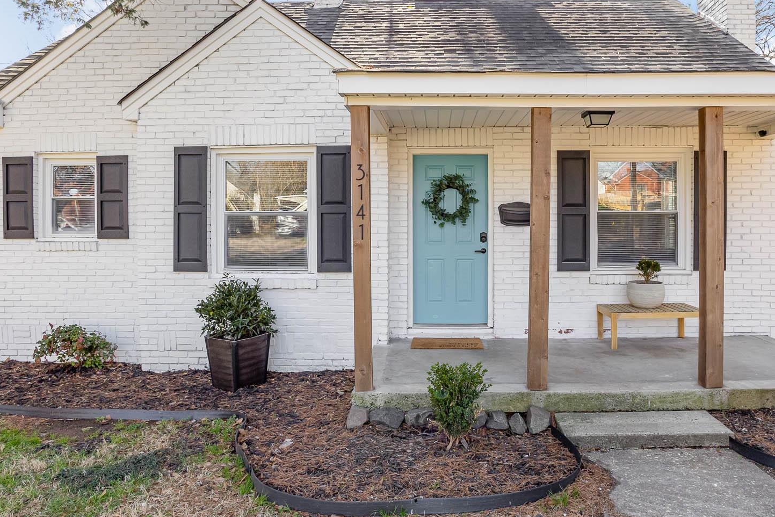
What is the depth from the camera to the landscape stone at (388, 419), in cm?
404.5
